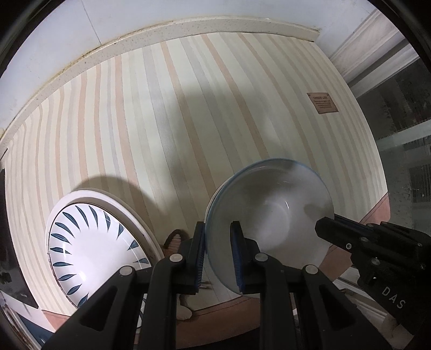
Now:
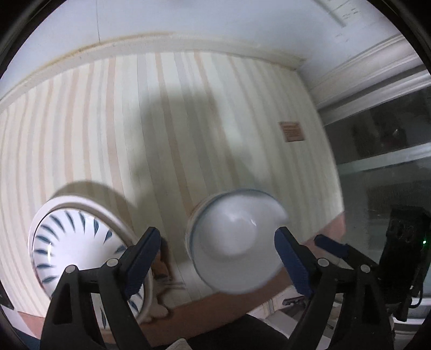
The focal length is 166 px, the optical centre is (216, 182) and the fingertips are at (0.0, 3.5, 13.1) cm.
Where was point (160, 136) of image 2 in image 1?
[174, 120]
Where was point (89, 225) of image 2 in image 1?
[102, 220]
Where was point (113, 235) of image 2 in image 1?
[125, 229]
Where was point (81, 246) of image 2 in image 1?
[95, 242]
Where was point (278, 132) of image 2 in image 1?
[308, 104]
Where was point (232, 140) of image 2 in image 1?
[256, 115]
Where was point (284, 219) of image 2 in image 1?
[326, 201]
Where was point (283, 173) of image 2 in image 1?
[320, 149]
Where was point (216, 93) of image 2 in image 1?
[232, 69]
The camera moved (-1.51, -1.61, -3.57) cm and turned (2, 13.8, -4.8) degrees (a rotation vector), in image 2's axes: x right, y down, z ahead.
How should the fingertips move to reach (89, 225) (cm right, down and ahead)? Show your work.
Match in image 1: (102, 220)
Lens distortion: significant, but it mostly cancels in the depth
Without the rotation = (102, 220) rotated by (-2, -13.8, 4.8) degrees = (24, 222)
Disparity in x = 24 - 89 = -65 px
Pixels from centre = 24 - 216 = -192 px
Depth = (focal length * move right - pixels from centre * move ahead) / disparity = (166 * (-1.51) - (-192) * (-3.57)) / (-65) = (-250.66 - 685.44) / (-65) = -936.1 / (-65) = 14.4 cm
Right of the camera: about -14.5 cm
Down from the camera: about 5.0 cm
Offset = (right, down, depth) - fingertips = (-14.5, 5.0, 14.4) - (0.0, 3.5, 13.1) = (-14.5, 1.5, 1.3) cm
Is that point where the fingertips would close? no
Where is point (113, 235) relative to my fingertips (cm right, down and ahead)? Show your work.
Match in image 1: (125, 229)
Lens distortion: significant, but it mostly cancels in the depth
Without the rotation = (125, 229) rotated by (-2, -13.8, 4.8) degrees = (57, 234)
Disparity in x = 57 - 113 = -56 px
Pixels from centre = 57 - 216 = -159 px
Depth = (focal length * move right - pixels from centre * move ahead) / disparity = (166 * (-1.51) - (-159) * (-3.57)) / (-56) = (-250.66 - 567.63) / (-56) = -818.29 / (-56) = 14.6 cm
Right of the camera: about -11.0 cm
Down from the camera: about 5.7 cm
Offset = (right, down, depth) - fingertips = (-11.0, 5.7, 14.6) - (0.0, 3.5, 13.1) = (-11.0, 2.2, 1.5) cm
Is that point where the fingertips would close? no
